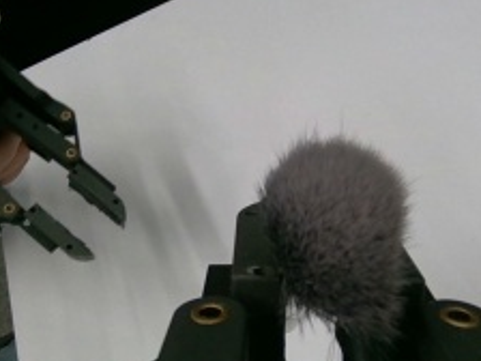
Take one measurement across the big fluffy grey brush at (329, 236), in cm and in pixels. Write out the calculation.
True span ≈ 2.3 cm
Opposite edges: (271, 234), (402, 240)
Apparent span = √((402 − 271)² + (240 − 234)²) = 131 px
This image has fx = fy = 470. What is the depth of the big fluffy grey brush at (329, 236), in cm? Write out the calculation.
Depth = focal length × true span / apparent span = 470 × 2.3 / 131 = 8.3 cm
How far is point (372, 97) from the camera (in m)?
0.371
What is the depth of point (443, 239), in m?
0.291
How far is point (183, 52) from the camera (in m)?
0.461
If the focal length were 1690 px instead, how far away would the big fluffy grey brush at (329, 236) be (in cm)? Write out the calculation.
Depth = focal length × true span / apparent span = 1690 × 2.3 / 131 = 29.7 cm
